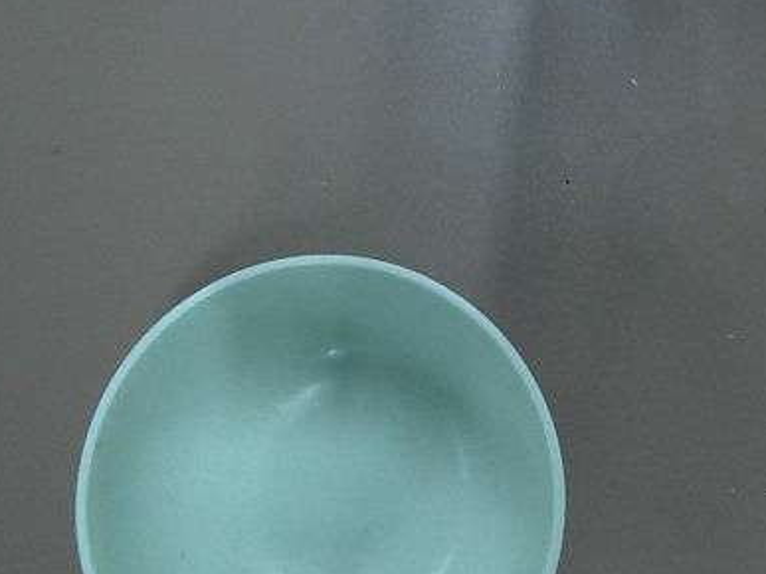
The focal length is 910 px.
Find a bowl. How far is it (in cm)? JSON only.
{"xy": [321, 493], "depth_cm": 30.3}
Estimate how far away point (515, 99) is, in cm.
32.9
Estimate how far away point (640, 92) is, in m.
0.329
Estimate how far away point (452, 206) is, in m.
0.323
